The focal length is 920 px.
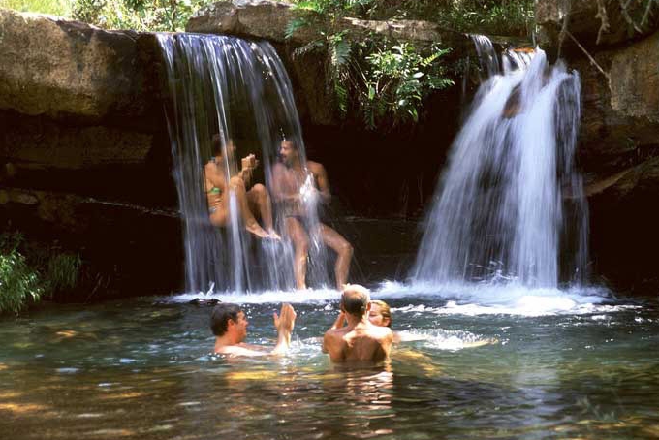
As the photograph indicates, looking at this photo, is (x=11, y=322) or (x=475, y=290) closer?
(x=11, y=322)

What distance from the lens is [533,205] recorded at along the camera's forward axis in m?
12.0

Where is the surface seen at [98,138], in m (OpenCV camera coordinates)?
(-3.01, -1.07, 12.01)

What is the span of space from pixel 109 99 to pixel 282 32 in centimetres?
264

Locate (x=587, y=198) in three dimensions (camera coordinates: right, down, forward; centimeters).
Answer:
(324, -27, 1158)

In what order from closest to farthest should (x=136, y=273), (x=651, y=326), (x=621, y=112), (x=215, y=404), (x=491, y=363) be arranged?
(x=215, y=404) → (x=491, y=363) → (x=651, y=326) → (x=621, y=112) → (x=136, y=273)

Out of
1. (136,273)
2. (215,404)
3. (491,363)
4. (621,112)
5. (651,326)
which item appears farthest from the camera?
(136,273)

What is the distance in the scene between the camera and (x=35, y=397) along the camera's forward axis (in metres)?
5.88

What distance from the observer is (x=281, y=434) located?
476 centimetres

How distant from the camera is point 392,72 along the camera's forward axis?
40.9ft

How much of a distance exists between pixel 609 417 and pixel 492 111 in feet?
26.6

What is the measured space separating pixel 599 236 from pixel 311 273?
12.8ft

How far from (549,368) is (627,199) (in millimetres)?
5153

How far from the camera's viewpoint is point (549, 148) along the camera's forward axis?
38.8ft

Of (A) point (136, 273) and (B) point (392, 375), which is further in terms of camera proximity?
(A) point (136, 273)

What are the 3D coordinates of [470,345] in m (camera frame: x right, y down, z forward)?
(1.17, 1.04, 7.64)

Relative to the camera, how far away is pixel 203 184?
40.9ft

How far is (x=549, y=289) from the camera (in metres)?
11.5

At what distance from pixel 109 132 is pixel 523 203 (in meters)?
5.49

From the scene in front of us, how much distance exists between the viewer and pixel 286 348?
288 inches

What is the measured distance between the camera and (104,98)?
11.2 m

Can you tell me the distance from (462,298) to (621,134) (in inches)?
107

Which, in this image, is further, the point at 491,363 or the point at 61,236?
the point at 61,236
